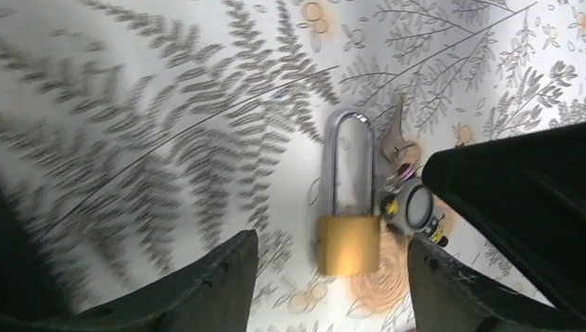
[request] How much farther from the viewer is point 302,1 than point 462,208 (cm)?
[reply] 4.0 cm
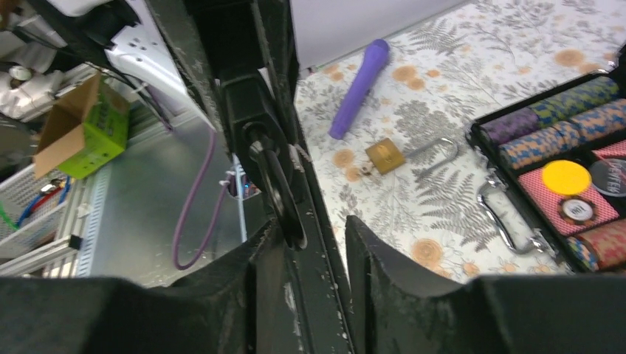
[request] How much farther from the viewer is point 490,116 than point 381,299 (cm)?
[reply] 39.5 cm
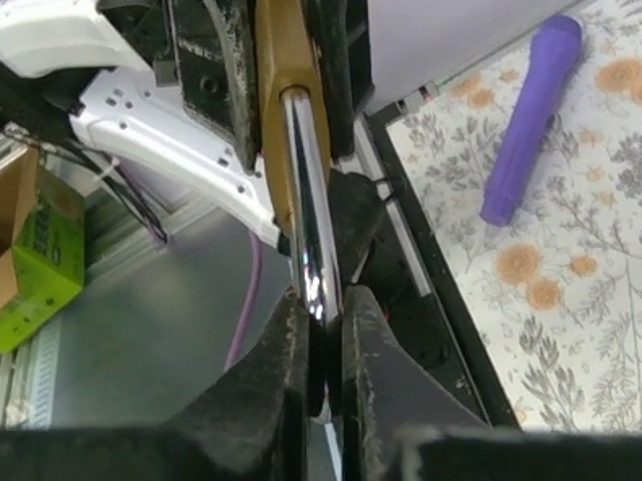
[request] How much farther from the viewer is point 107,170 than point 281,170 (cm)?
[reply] 66.6 cm
